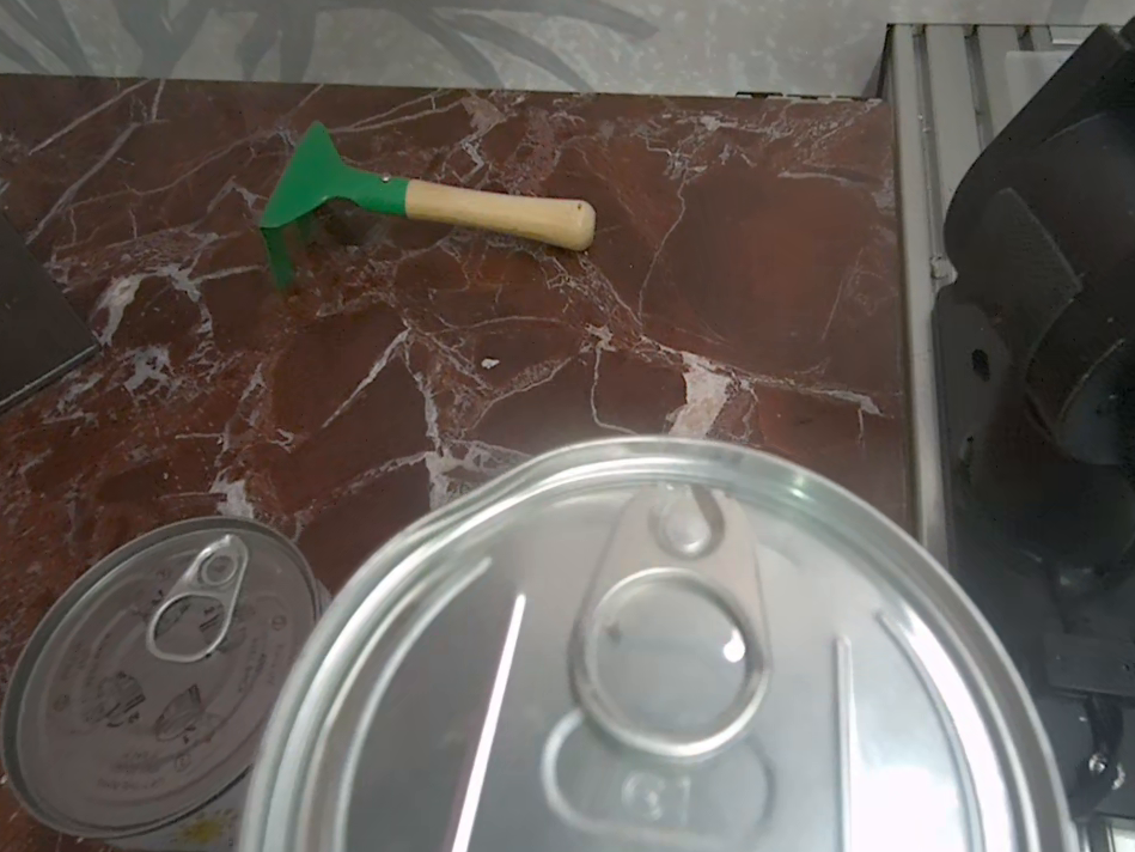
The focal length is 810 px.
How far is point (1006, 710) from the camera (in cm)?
8.1
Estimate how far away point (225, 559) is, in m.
0.214
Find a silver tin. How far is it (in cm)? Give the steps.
Position in the image: (654, 851)
Opposite edges: (251, 786), (1059, 786)
Size in the image = 1059 - 251 = 808 px
Actual size: about 7.4 cm
Depth = focal length * actual size / size in the image = 810 * 7.4 / 808 = 7.4 cm
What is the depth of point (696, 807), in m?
0.075
